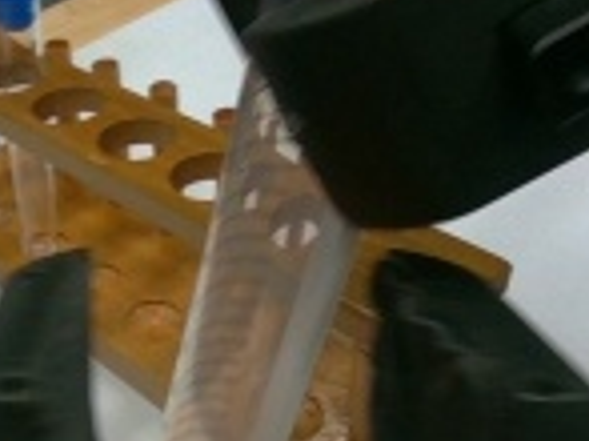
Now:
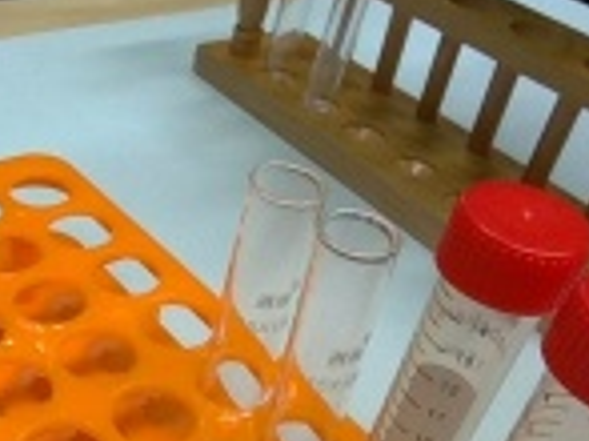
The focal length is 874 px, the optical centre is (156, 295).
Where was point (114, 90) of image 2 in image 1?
out of view
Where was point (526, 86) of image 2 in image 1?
hidden
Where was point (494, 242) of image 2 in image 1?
moved
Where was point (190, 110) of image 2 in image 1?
out of view
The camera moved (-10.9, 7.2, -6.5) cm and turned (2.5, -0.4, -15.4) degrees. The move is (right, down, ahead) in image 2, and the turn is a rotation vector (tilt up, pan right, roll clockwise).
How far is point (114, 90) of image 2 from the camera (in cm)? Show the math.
In image 1: out of view, so can't triangulate
Estimated depth ≈ 41.7 cm
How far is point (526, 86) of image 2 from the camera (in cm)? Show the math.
In image 1: hidden, so can't triangulate
Estimated depth ≈ 46.4 cm
